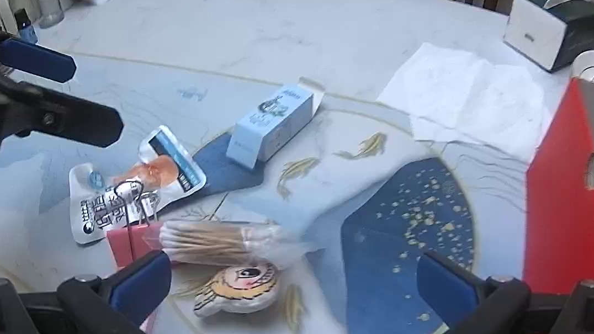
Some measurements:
Q: Can you work out the 3D position of the snack pouch relative to the camera? Please use x right, y down, z forward and give the numbers in millimeters.
A: -124, 21, 309
